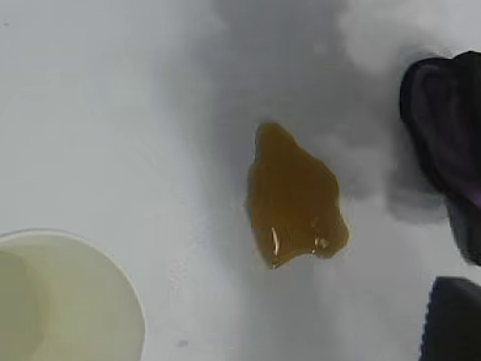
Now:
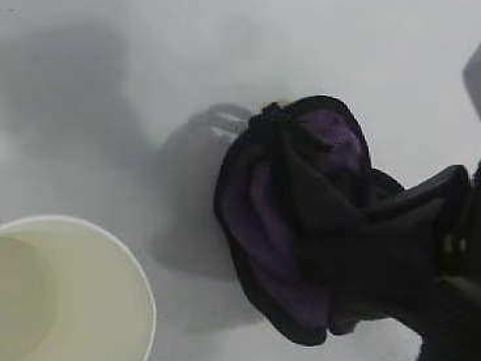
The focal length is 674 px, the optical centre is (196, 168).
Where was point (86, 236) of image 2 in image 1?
[78, 250]
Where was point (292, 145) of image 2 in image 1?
moved
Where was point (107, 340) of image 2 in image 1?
[98, 355]
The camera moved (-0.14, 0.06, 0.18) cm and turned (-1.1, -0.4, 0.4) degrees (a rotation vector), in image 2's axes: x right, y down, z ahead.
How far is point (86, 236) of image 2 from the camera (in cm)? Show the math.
In image 1: (78, 250)
Lens distortion: small
Corrected for the turn = (78, 250) rotated by (1.1, 0.4, -0.4) degrees = (84, 238)
Disparity in x = 84 - 86 = -2 px, too small to triangulate
Depth by eye: about 22.8 cm
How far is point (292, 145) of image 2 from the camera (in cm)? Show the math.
In image 1: it moved, so can't triangulate
Depth by eye: about 28.2 cm
